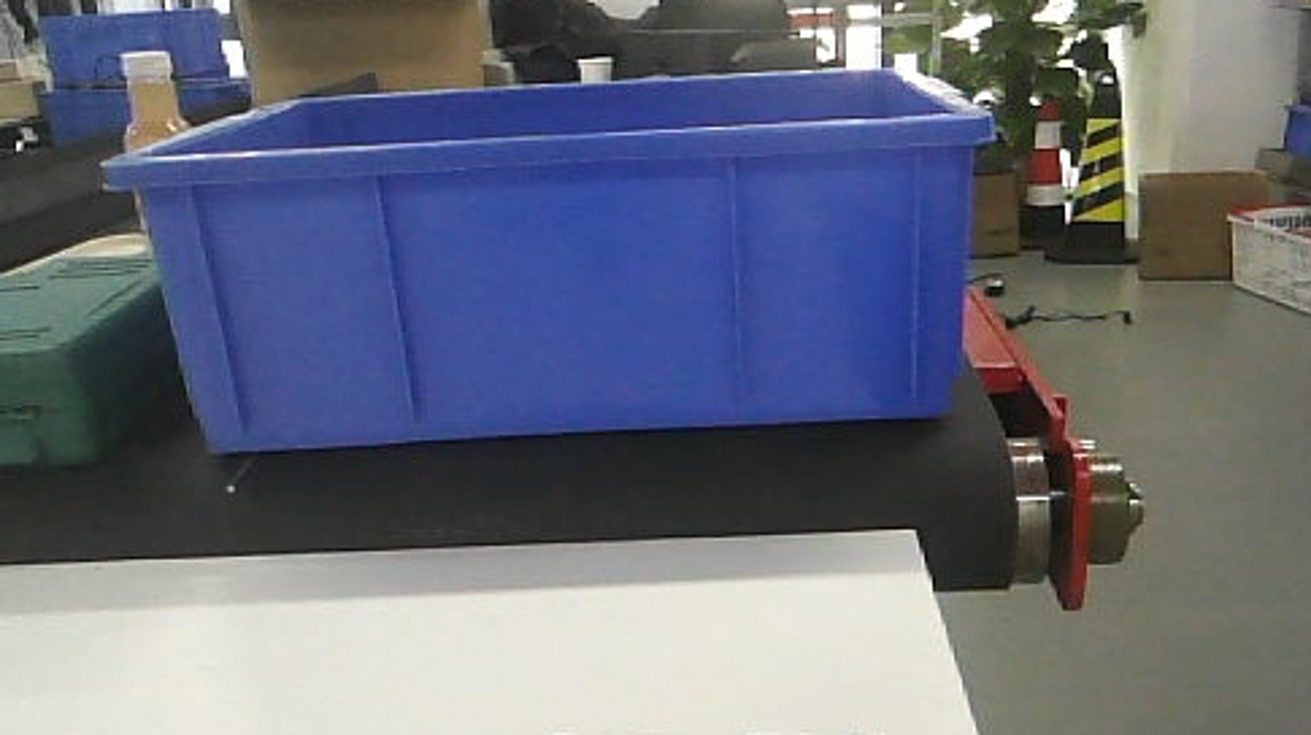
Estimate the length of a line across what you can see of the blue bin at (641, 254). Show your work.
Real size: about 44.4 cm
Endpoints: (163, 279), (965, 238)
Apparent size = sqrt((965 - 163)^2 + (279 - 238)^2) = 803 px
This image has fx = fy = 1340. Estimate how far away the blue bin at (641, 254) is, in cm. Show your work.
Distance from the camera = focal length * real size / apparent size = 1340 * 44.4 / 803 = 74.1 cm
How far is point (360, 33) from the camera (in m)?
2.665
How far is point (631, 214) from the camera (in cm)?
72.7
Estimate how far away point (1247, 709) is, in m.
1.884
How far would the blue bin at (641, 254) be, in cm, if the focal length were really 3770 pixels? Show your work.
Distance from the camera = focal length * real size / apparent size = 3770 * 44.4 / 803 = 208.5 cm
